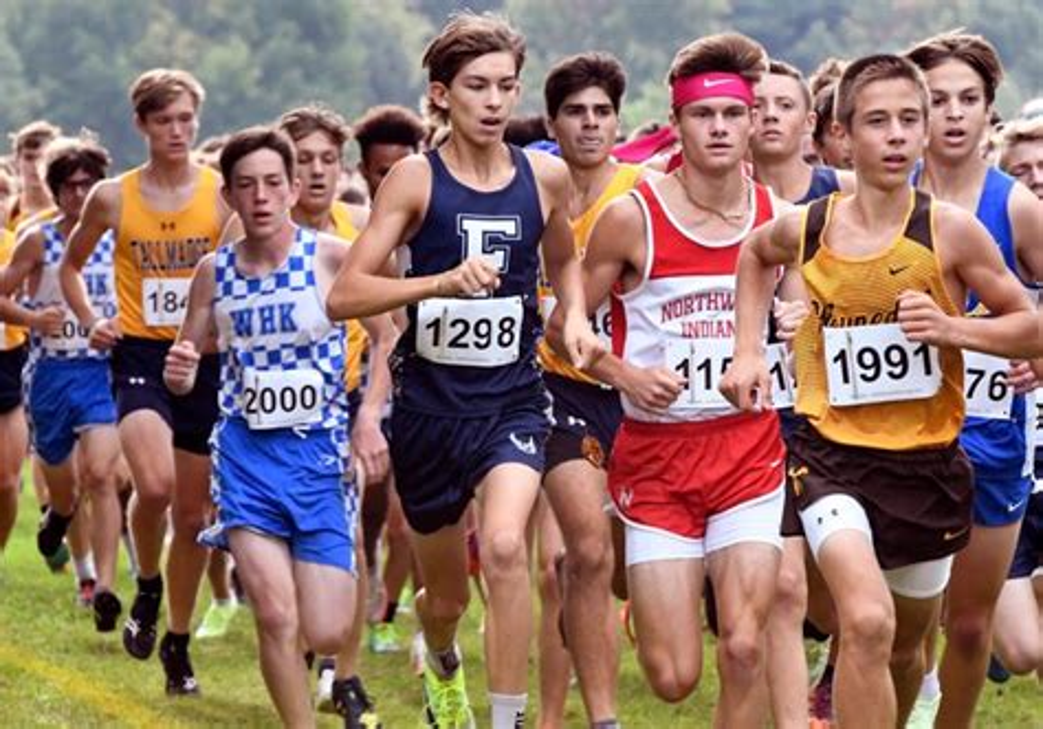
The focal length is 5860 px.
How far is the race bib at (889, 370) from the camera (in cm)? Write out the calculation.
Endpoints: (824, 364), (940, 365)
True span ≈ 33.4 cm
Apparent span = √((940 - 824)² + (365 - 364)²) = 116 px
Distance = focal length · true span / apparent span = 5860 · 33.4 / 116 = 1687.3 cm
